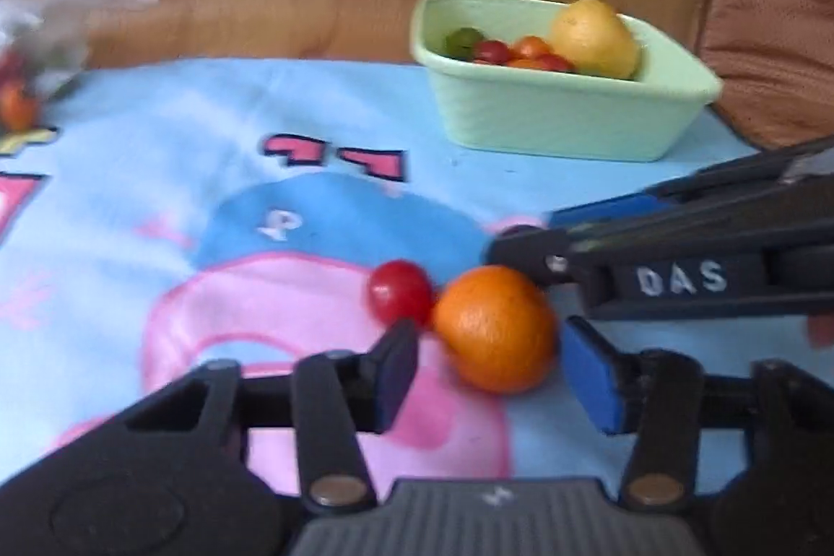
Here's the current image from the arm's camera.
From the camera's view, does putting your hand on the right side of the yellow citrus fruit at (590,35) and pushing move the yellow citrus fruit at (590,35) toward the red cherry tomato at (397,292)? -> yes
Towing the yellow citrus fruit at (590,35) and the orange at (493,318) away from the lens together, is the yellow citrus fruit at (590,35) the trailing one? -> no
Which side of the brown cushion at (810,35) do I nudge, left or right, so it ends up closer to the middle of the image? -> right
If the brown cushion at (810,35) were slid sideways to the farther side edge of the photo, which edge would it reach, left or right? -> left
